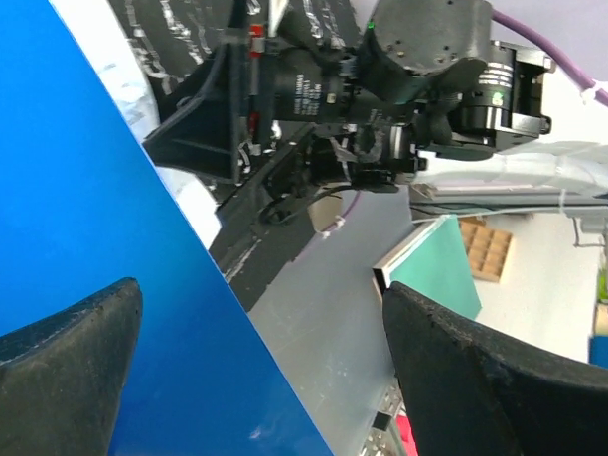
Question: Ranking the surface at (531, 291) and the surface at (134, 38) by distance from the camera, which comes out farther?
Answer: the surface at (531, 291)

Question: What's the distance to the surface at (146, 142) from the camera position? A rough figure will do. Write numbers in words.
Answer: three hundred three millimetres

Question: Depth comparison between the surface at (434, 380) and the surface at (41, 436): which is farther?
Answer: the surface at (434, 380)

